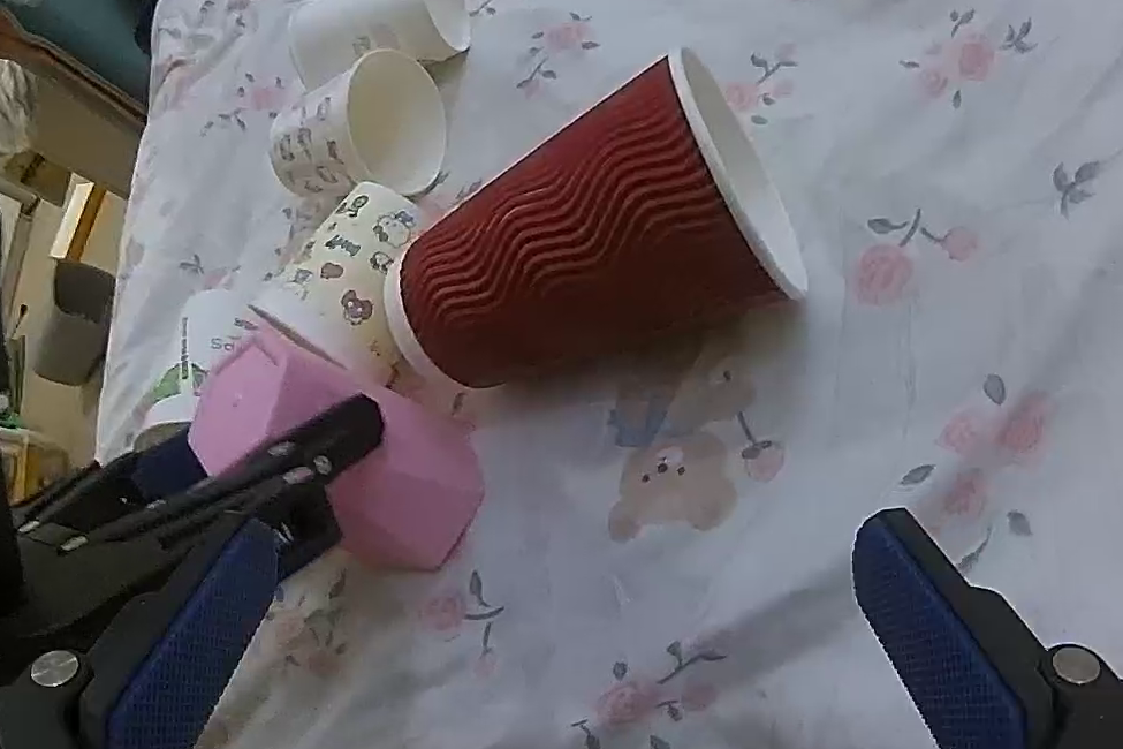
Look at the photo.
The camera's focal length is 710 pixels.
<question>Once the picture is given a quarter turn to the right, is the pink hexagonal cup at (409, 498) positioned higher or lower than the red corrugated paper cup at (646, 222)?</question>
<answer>Higher.</answer>
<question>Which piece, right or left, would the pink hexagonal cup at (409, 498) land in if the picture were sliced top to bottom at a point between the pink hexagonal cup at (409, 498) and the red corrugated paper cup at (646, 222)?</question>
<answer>Left.</answer>
